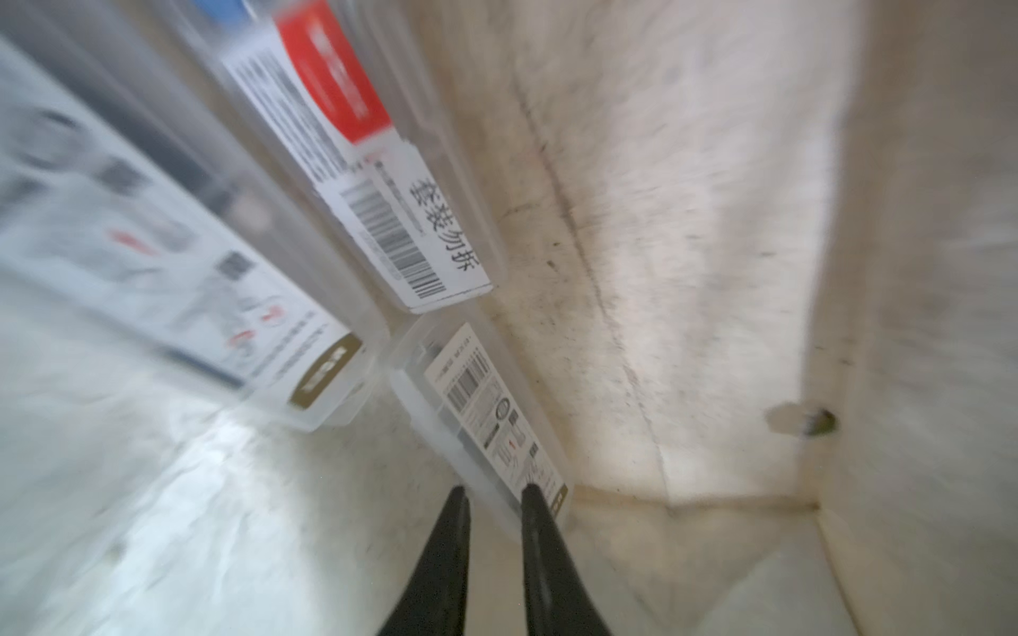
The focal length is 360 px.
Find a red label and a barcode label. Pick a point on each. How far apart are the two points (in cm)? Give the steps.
Red label: at (319, 51), depth ≈ 6.2 cm
Barcode label: at (373, 210), depth ≈ 8.7 cm
Difference in the image plane ≈ 1.9 cm
Depth difference = 8.7 - 6.2 = 2.5 cm
Total distance = √(difference in the image plane² + depth difference²) = √(1.9² + 2.5²) = 3.1 cm
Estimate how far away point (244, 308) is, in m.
0.075
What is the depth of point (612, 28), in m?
0.067
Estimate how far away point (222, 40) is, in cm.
6.1
